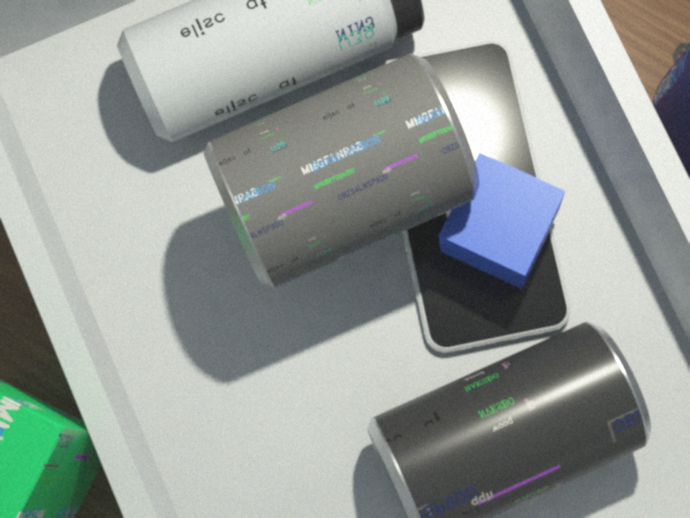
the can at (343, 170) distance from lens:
58 centimetres.
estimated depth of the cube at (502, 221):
63 centimetres.
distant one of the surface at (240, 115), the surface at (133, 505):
The surface at (240, 115).
